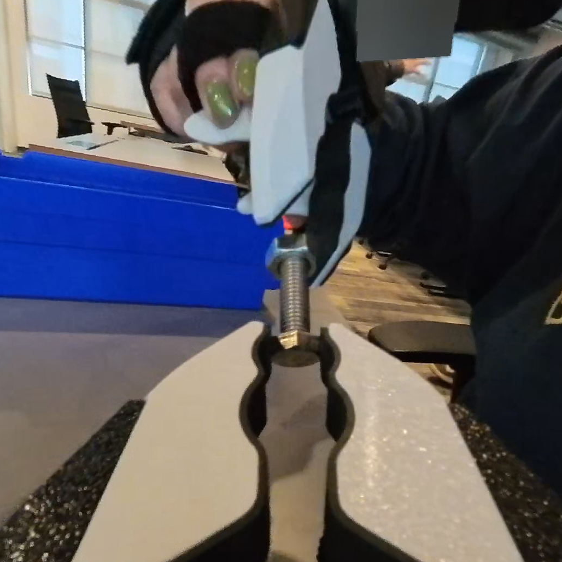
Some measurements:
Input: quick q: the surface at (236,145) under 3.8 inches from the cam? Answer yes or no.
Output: No.
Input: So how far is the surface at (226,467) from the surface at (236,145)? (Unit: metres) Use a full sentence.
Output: Between the surface at (226,467) and the surface at (236,145), the distance is 0.131 metres.
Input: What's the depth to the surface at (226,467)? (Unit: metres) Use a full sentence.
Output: Seen from the camera, the surface at (226,467) lies at a depth of 0.075 metres.
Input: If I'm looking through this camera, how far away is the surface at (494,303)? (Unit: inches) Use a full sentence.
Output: The range from the camera to the surface at (494,303) is 11.3 inches.
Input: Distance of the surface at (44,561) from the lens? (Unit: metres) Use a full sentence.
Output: Looking through the camera, the surface at (44,561) is about 0.059 metres away.
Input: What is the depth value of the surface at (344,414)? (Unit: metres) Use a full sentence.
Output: In this image, the depth of the surface at (344,414) is roughly 0.092 metres.
